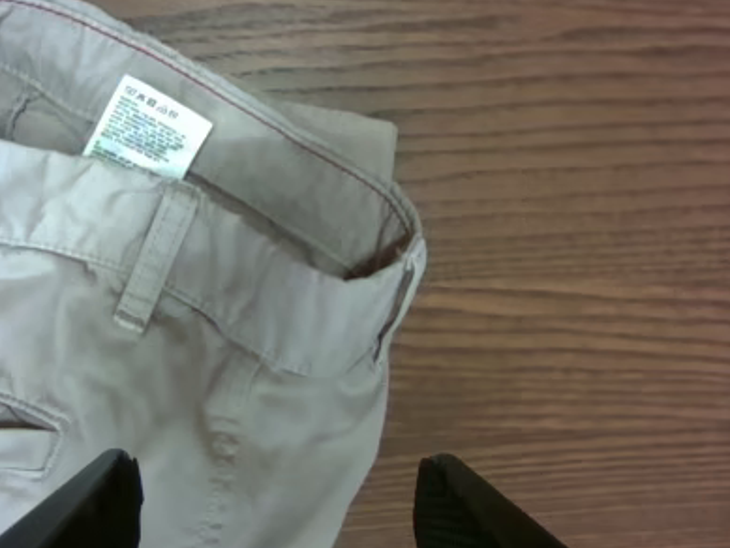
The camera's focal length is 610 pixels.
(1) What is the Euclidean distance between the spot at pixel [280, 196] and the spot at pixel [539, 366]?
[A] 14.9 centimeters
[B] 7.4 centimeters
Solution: A
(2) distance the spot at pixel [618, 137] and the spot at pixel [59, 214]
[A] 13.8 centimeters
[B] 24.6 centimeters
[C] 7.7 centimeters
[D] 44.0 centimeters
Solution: B
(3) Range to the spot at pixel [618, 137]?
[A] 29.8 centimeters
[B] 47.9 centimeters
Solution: A
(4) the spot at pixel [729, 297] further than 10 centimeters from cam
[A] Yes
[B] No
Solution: A
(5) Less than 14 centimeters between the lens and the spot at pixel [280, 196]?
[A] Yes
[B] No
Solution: B
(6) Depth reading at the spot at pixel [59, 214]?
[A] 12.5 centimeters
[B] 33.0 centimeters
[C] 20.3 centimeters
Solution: C
